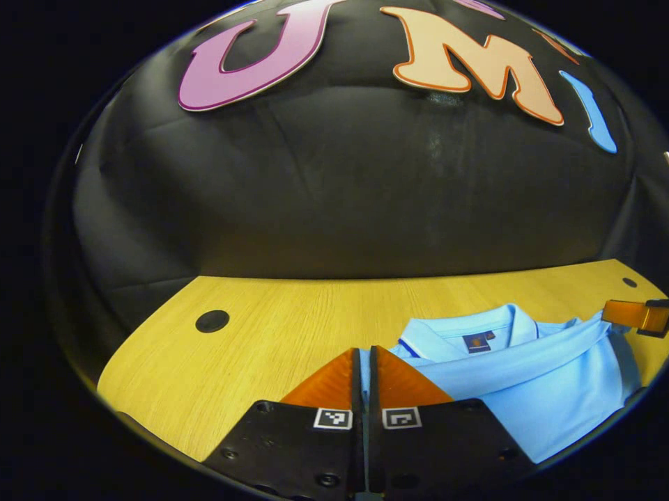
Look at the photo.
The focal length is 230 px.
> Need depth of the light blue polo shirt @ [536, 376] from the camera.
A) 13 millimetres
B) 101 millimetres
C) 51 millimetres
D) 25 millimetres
B)
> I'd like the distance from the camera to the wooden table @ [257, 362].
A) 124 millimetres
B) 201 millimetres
B)
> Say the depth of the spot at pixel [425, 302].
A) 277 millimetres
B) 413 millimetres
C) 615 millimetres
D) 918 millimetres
A)
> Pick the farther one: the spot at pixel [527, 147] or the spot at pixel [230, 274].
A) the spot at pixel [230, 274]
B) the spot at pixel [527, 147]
A)
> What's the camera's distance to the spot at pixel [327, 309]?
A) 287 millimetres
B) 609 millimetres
A)
